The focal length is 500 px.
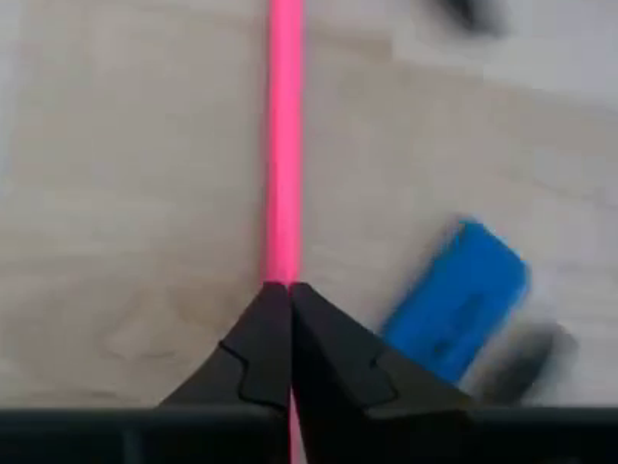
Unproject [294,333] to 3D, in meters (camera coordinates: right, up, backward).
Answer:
(-0.003, -0.017, -0.086)

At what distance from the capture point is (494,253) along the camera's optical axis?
132mm

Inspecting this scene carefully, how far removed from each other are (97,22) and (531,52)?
0.382ft

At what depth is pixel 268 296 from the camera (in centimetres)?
9.8

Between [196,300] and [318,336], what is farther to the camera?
[196,300]

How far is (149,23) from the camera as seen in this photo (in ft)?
0.394

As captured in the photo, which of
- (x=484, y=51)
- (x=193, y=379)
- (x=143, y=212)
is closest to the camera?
(x=193, y=379)

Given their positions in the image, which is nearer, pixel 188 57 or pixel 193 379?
pixel 193 379

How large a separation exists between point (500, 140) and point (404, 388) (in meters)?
0.096

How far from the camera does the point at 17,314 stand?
0.364 feet

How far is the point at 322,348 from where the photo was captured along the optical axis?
0.077m

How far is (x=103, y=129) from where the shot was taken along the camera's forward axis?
0.383 feet

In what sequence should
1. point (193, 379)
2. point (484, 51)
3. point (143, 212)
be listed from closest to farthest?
point (193, 379), point (143, 212), point (484, 51)

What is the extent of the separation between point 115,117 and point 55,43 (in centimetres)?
2.4

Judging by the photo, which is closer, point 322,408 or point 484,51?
point 322,408

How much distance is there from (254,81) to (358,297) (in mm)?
61

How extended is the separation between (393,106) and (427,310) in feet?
0.174

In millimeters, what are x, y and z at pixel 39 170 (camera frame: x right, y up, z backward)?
(-66, 15, -113)

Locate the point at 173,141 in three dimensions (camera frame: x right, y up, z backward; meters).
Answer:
(-0.034, 0.023, -0.121)

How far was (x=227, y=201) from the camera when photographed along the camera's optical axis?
0.404 ft

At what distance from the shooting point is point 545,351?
13.9 cm

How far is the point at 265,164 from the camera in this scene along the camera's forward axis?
0.412ft

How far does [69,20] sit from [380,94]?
3.22 inches
